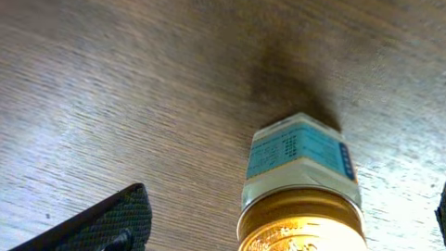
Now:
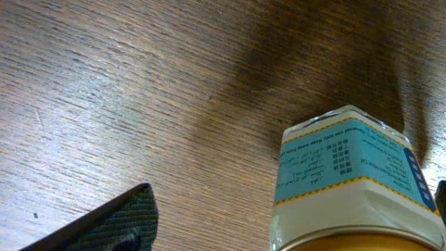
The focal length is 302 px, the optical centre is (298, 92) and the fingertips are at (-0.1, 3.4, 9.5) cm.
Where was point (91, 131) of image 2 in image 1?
[103, 140]
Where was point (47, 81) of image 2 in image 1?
[71, 101]
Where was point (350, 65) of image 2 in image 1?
[299, 85]
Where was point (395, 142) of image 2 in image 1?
[333, 138]
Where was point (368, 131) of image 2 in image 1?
[312, 130]
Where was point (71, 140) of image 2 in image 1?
[86, 148]
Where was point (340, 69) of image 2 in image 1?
[292, 88]
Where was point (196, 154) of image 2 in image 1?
[187, 155]
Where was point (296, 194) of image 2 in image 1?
[259, 172]
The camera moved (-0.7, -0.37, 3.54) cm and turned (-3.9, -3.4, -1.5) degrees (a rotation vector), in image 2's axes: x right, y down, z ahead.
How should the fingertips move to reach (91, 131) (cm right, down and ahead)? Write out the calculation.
Match in image 1: (103, 140)
Lens distortion: small
Without the rotation = (103, 140) rotated by (3.9, 3.4, 1.5) degrees = (128, 113)
Parallax in x = 128 - 91 = 37 px
Pixels from centre = 128 - 298 = -170 px
Depth = (focal length × move right - pixels from centre × move ahead) / parallax = (302 × (-0.7) - (-170) × 3.54) / 37 = (-211.4 - (-601.8)) / 37 = 390.4 / 37 = 10.6 cm
Right of the camera = (x - centre x) × depth / focal length = (91 - 298) × 10.6 / 302 = -7.3 cm
Down from the camera = (y - centre y) × depth / focal length = (131 - 92) × 10.6 / 302 = 1.4 cm
Offset = (right, down, depth) - fingertips = (-7.3, 1.4, 10.6) - (-0.1, 3.4, 9.5) = (-7.2, -2.0, 1.1) cm
Would closing now pinch that exact spot? no
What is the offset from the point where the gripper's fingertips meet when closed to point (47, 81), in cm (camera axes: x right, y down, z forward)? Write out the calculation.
Match in image 1: (71, 101)
Lens distortion: small
Without the rotation = (71, 101) rotated by (3.9, 3.4, 1.5) degrees = (98, 75)
Parallax in x = 98 - 47 = 51 px
Pixels from centre = 98 - 298 = -200 px
Depth = (focal length × move right - pixels from centre × move ahead) / parallax = (302 × (-0.7) - (-200) × 3.54) / 51 = (-211.4 - (-708)) / 51 = 496.6 / 51 = 9.7 cm
Right of the camera = (x - centre x) × depth / focal length = (47 - 298) × 9.7 / 302 = -8.1 cm
Down from the camera = (y - centre y) × depth / focal length = (81 - 92) × 9.7 / 302 = -0.4 cm
Offset = (right, down, depth) - fingertips = (-8.1, -0.4, 9.7) - (-0.1, 3.4, 9.5) = (-8.0, -3.8, 0.2) cm
Would closing now pinch that exact spot? no
